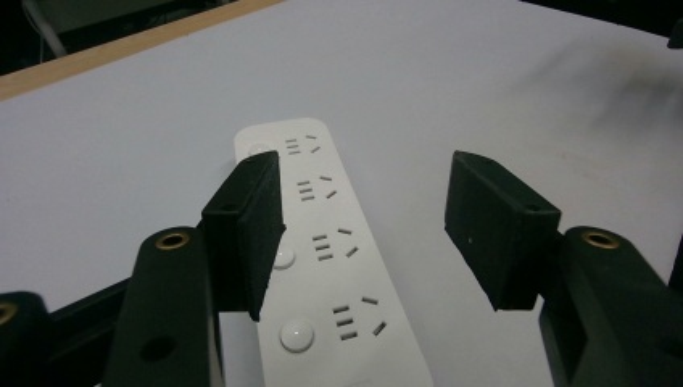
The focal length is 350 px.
Can you tell how far the strip at pixel (335, 266) is from the camera? No need to be exact. -> 183 mm
which is deeper point (23, 45) or point (385, 168) -> point (23, 45)
Which sits further from the lens, point (643, 191) or point (340, 229)? -> point (643, 191)
How far away from the viewer does point (149, 50) sit? No need to be exact. -> 412 mm
